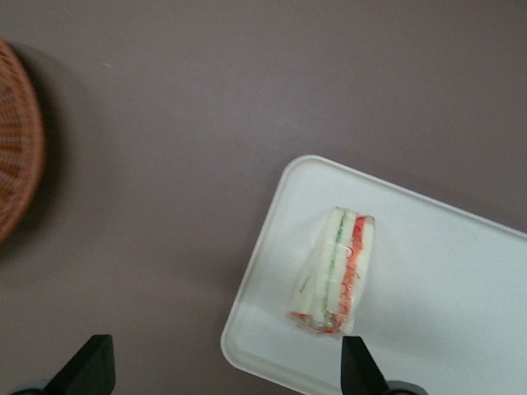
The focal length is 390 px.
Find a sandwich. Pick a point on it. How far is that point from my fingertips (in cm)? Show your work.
Where the fingertips would meet: at (230, 340), depth ~ 16.3 cm
Sandwich: at (337, 270), depth ~ 38.9 cm
Ahead = object depth - fingertip depth = 38.9 - 16.3 = 22.6 cm
Right of the fingertips ~ 9.0 cm
Down from the fingertips ~ 0.2 cm
Total distance = sqrt(ahead**2 + right**2 + down**2) = sqrt(22.6**2 + 9.0**2 + 0.2**2) = 24.3 cm
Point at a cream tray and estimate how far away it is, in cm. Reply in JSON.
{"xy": [477, 291], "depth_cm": 44.0}
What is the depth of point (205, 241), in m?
0.46
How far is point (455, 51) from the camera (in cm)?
42.3
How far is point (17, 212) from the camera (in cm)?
41.4
